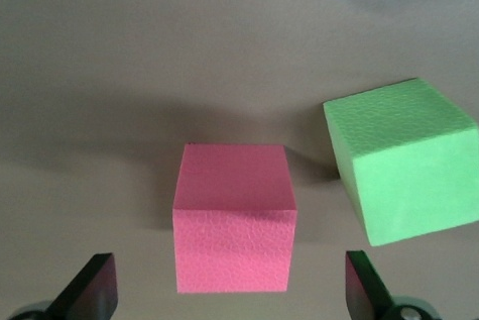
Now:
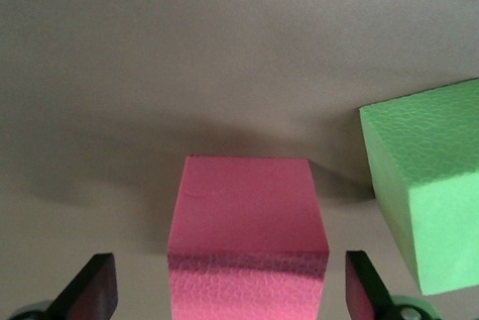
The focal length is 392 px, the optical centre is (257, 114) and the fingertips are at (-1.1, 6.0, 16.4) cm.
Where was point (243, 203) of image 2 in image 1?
[230, 176]
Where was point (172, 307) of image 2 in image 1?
[176, 258]
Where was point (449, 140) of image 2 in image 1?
[386, 124]
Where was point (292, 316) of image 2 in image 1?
[270, 266]
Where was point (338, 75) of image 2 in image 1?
[305, 77]
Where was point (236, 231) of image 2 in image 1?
[225, 195]
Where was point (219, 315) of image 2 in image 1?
[212, 265]
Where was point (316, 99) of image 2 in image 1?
[288, 96]
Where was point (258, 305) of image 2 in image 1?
[243, 256]
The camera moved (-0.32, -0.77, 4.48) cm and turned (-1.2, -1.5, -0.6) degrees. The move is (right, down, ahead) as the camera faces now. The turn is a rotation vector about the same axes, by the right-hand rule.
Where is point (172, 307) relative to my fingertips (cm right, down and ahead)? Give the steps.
Same point in image 1: (176, 258)
Lens distortion: small
Corrected for the turn = (176, 258) rotated by (1.2, 1.5, 0.6) degrees = (186, 247)
Shift in y = 247 - 307 = -60 px
Pixels from centre = 247 - 114 = 133 px
Depth = (focal length * move down - pixels from centre * move ahead) / shift = (392 * (-0.77) - 133 * 4.48) / (-60) = (-301.84 - 595.84) / (-60) = -897.68 / (-60) = 15.0 cm
Right of the camera = (x - centre x) * depth / focal length = (172 - 257) * 15.0 / 392 = -3.3 cm
Down from the camera = (y - centre y) * depth / focal length = (307 - 114) * 15.0 / 392 = 7.4 cm
Offset = (right, down, depth) - fingertips = (-3.3, 7.4, 15.0) - (-1.1, 6.0, 16.4) = (-2.2, 1.4, -1.4) cm
Would closing now pinch that exact spot? maybe
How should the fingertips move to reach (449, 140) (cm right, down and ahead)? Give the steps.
Same point in image 1: (386, 124)
Lens distortion: small
Corrected for the turn = (386, 124) rotated by (1.2, 1.5, 0.6) degrees = (397, 117)
Shift in x = 397 - 449 = -52 px
Pixels from centre = 397 - 257 = 140 px
Depth = (focal length * move right - pixels from centre * move ahead) / shift = (392 * (-0.32) - 140 * 4.48) / (-52) = (-125.44 - 627.2) / (-52) = -752.64 / (-52) = 14.5 cm
Right of the camera = (x - centre x) * depth / focal length = (449 - 257) * 14.5 / 392 = 7.1 cm
Down from the camera = (y - centre y) * depth / focal length = (140 - 114) * 14.5 / 392 = 1.0 cm
Offset = (right, down, depth) - fingertips = (7.1, 1.0, 14.5) - (-1.1, 6.0, 16.4) = (8.2, -5.0, -1.9) cm
Would closing now pinch that exact spot? no
